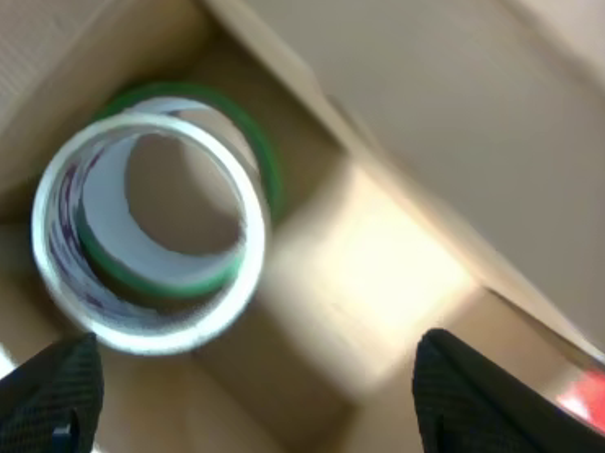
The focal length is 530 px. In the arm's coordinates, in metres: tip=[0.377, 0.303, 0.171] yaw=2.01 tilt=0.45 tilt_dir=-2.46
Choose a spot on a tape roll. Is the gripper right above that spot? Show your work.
Tape roll: at (142, 331)
Where the gripper would land: (296, 247)
Error right in the image ≈ -0.055 m
Error up in the image ≈ -0.024 m
Image right, in the arm's axes = (cos(yaw), sin(yaw)) = (cos(2.01), sin(2.01)) = (-0.425, 0.905)
Image up, in the arm's axes = (-sin(yaw), cos(yaw)) = (-0.905, -0.425)
Move = error right · image right + error up · image up = -0.055 · (-0.425, 0.905) + (-0.024) · (-0.905, -0.425) = (0.045, -0.040) m
Target = tip + move = (0.377, 0.303) + (0.045, -0.040) = (0.422, 0.263) m
Distance to move = √(0.045² + (-0.040)²) = 0.060 m
Lined up (within 0.02 m)? 0.060 ≥ 0.02, so no
